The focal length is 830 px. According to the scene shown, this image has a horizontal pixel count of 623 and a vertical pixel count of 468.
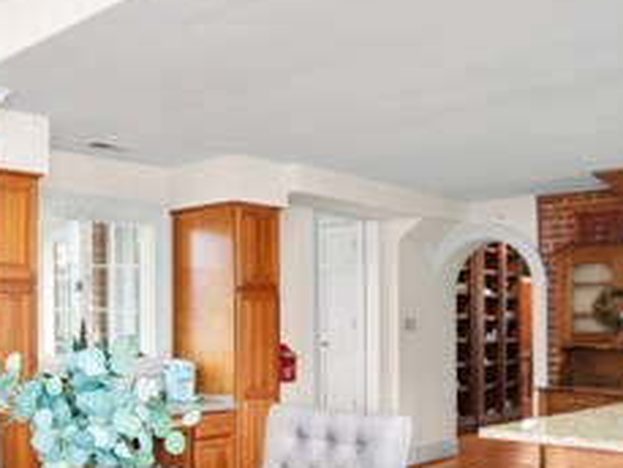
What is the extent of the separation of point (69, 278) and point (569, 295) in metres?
4.42

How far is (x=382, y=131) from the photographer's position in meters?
5.20

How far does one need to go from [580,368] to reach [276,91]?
4690 millimetres

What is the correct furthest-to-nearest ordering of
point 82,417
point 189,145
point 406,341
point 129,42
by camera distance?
1. point 406,341
2. point 189,145
3. point 129,42
4. point 82,417

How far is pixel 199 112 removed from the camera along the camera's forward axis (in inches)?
176

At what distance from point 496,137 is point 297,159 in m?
1.20

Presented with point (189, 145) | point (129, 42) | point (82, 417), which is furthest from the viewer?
point (189, 145)

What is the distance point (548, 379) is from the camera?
307 inches

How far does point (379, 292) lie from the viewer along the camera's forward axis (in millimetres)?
7638

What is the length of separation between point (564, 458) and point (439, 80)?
184cm

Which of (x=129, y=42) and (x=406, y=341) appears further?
(x=406, y=341)

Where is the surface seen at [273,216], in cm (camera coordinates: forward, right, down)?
(590, -29, -11)

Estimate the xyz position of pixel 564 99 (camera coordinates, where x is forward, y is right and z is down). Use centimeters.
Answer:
(471, 118, -64)

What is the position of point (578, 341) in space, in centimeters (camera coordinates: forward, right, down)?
(760, 211, 94)

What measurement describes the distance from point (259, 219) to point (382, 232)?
7.14ft

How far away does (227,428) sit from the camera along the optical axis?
212 inches

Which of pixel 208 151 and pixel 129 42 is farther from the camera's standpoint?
pixel 208 151

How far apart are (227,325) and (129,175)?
122cm

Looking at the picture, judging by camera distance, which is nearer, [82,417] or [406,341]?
[82,417]

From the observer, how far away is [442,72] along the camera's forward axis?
4071 millimetres

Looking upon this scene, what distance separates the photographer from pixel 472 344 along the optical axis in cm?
1014

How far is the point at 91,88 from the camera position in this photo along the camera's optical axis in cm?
389

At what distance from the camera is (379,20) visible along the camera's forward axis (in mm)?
3340
